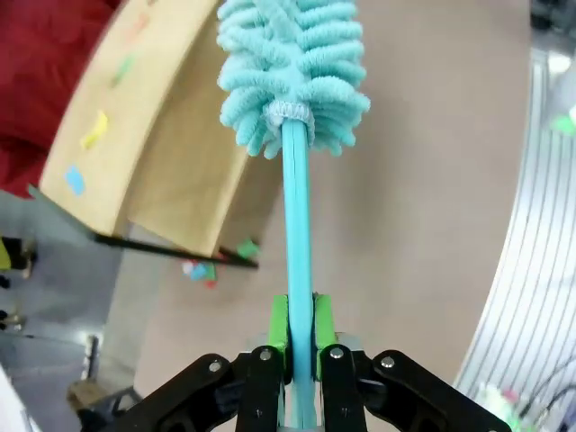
(1) Depth estimate for the spot at (212, 316), please.
a. 38.5 cm
b. 24.4 cm
c. 60.6 cm
d. 95.5 cm
Solution: c
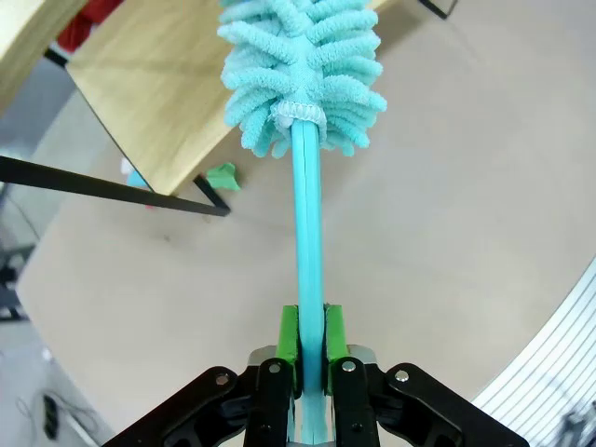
(2) Depth estimate for the spot at (373, 275), please.
a. 19.1 cm
b. 38.5 cm
Solution: b
